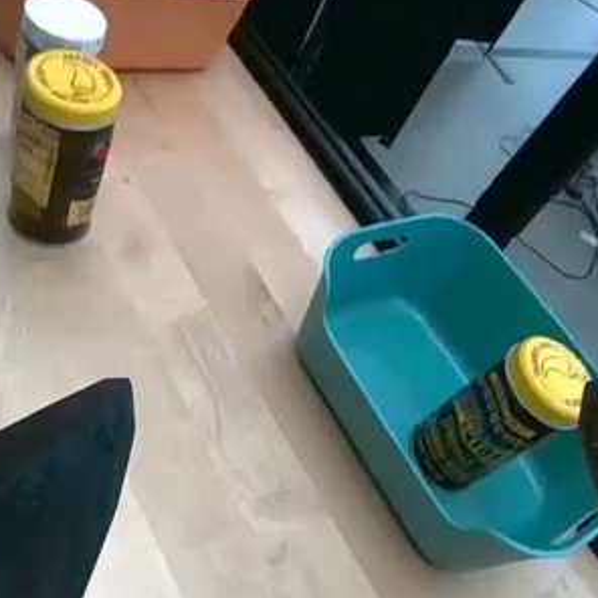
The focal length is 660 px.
**Starting at the middle of the photo, does the path to the yellow-lidded spice jar located at (73,83) head away from or towards the right border?**
Away from

**In an upside-down mirrored copy of this picture, flipped only top to bottom, which half holds the yellow-lidded spice jar located at (73,83): right or left?**
Left

